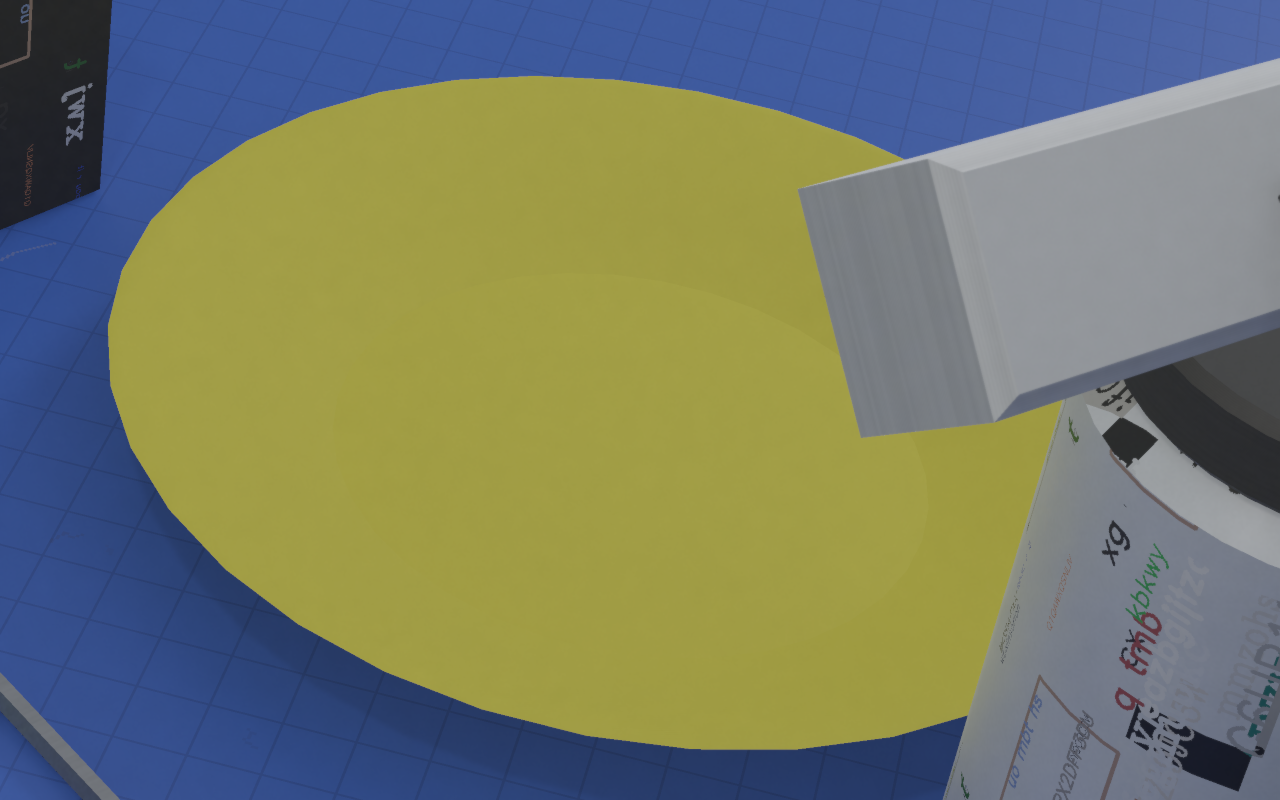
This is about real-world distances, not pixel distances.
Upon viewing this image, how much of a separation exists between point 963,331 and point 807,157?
0.42m

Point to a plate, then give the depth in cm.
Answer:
(563, 417), 66.0 cm

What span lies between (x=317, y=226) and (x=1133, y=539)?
252 mm

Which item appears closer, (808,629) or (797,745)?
(797,745)

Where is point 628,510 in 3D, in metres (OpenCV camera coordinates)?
(-0.002, 0.022, 0.640)

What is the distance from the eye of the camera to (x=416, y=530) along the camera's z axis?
0.62 metres

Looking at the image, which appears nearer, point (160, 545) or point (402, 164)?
point (160, 545)

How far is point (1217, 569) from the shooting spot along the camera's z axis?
1.541ft

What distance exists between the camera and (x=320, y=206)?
0.68m

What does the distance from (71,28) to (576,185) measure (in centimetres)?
11.6

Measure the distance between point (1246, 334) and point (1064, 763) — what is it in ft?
0.67

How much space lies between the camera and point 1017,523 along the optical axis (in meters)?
0.65

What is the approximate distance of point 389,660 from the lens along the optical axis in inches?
22.21

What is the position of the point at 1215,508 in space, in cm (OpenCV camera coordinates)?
(8.3, 1.6, 46.9)

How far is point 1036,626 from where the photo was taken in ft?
1.67

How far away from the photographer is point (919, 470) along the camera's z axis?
66.5 cm

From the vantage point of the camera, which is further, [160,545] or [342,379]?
[342,379]

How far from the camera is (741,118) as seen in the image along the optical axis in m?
0.72
